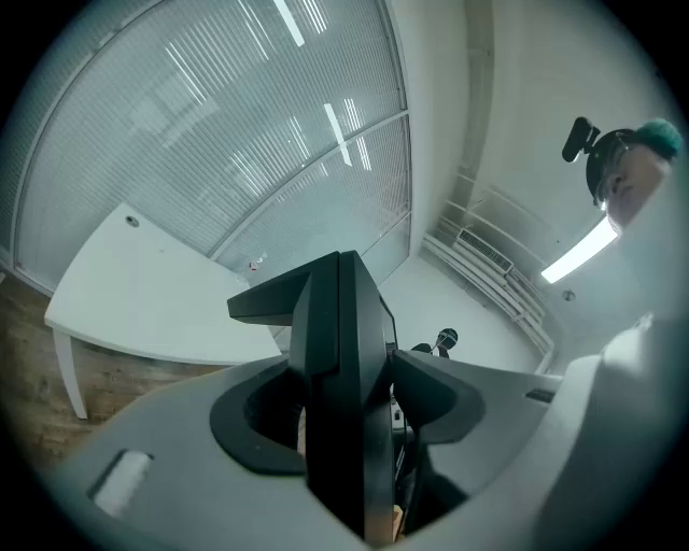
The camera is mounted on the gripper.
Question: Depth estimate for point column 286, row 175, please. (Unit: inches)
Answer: 30.9

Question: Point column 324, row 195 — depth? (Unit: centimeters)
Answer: 100.9

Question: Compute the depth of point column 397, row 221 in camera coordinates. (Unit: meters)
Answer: 1.767

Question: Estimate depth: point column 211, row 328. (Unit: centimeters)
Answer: 47.1

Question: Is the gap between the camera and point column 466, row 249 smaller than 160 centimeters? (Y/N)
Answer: N.

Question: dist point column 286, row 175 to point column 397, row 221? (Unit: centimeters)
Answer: 134.8

